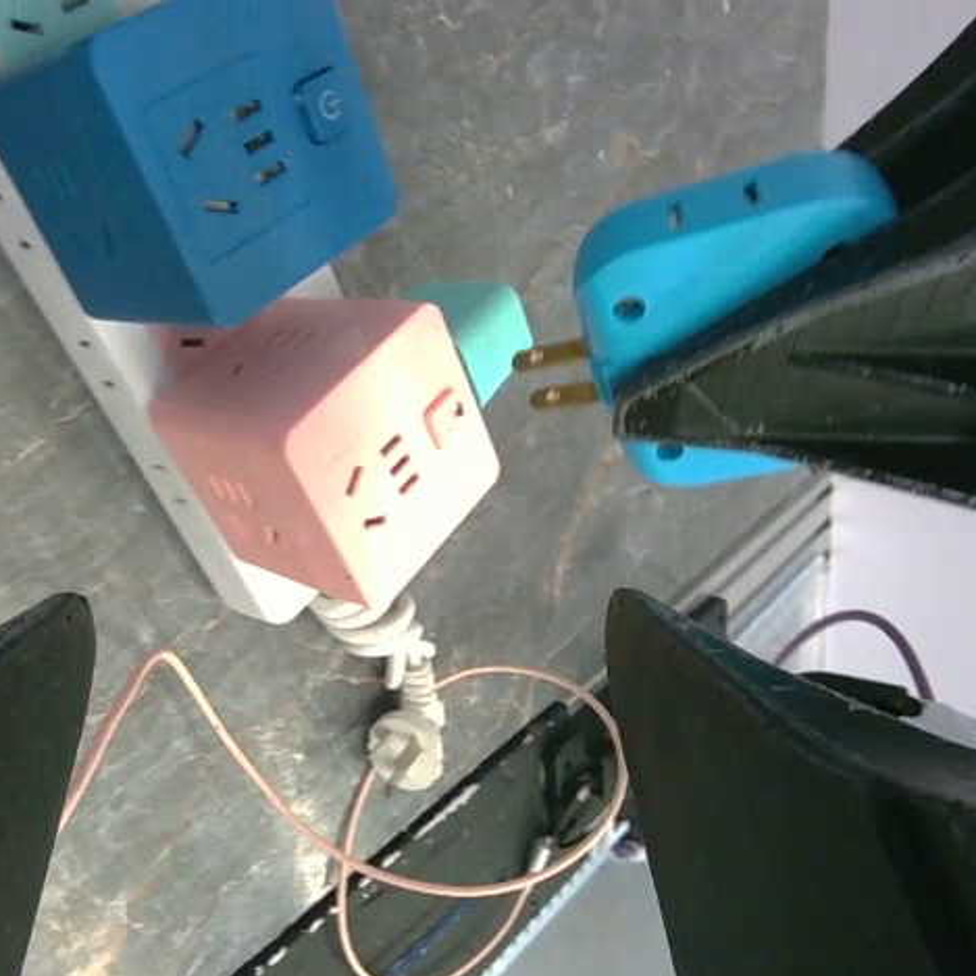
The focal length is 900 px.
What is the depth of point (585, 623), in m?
0.484
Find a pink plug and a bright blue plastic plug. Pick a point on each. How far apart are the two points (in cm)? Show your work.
Pink plug: pixel (321, 431), depth ~ 20.6 cm
Bright blue plastic plug: pixel (186, 140), depth ~ 16.9 cm
Difference in the image plane ~ 5.7 cm
Depth difference = 20.6 - 16.9 = 3.7 cm
Straight-line distance = sqrt(difference in the image plane**2 + depth difference**2) = sqrt(5.7**2 + 3.7**2) = 6.8 cm
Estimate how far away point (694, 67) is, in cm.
46.6
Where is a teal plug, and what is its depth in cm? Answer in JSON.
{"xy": [481, 302], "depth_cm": 26.4}
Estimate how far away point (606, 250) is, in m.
0.162
